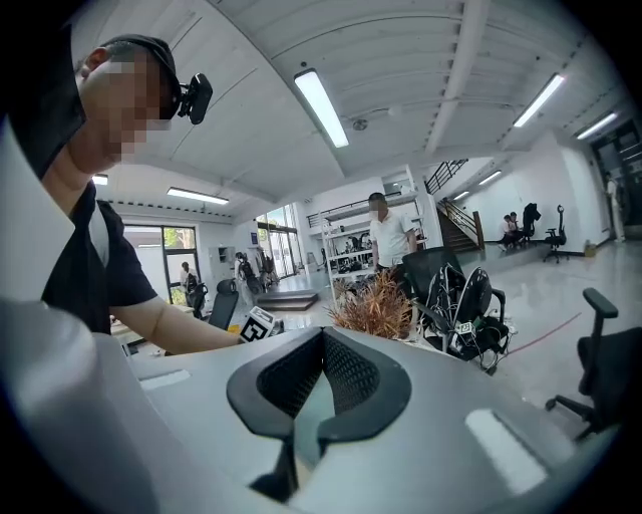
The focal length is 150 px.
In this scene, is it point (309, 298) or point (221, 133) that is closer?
point (221, 133)

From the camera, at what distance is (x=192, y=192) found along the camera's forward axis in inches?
78.73

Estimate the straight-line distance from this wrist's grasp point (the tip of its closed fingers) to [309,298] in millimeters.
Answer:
3554

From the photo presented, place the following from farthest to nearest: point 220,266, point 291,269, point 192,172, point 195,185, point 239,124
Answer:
1. point 291,269
2. point 220,266
3. point 195,185
4. point 192,172
5. point 239,124

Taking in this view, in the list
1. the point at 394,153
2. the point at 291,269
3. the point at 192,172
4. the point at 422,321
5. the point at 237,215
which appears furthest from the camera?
the point at 291,269

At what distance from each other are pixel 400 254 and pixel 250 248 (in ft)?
16.030

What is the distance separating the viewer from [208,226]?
3.763 m

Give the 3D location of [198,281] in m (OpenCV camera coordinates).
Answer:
(-3.338, 0.754, 3.377)

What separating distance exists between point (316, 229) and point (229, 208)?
9.754 ft

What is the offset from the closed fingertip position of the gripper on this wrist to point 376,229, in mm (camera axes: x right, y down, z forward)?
(591, -312, 1436)

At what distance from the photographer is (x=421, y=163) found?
8.484 feet

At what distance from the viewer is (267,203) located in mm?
3944

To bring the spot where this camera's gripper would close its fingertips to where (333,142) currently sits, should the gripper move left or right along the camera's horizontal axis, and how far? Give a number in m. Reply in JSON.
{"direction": "right", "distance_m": 0.163}

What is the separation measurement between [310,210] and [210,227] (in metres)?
3.394

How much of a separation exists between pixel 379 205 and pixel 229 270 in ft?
13.414

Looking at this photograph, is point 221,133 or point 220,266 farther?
point 220,266

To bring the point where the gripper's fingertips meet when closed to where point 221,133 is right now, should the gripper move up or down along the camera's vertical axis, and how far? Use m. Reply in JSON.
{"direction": "up", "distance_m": 1.638}

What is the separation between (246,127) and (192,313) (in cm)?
243.2

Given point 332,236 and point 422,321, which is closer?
point 422,321

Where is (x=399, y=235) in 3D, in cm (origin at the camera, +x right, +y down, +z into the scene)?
(78.1, -18.3, 141.0)

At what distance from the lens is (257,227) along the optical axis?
481.0 centimetres

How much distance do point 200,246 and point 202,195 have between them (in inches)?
77.55

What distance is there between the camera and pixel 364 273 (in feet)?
9.019

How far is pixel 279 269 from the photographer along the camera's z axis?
508.0cm

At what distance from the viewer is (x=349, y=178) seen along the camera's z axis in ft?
10.485

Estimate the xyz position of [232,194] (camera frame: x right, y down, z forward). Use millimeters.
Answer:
(-2133, -1417, 3157)

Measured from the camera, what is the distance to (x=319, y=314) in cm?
278.3
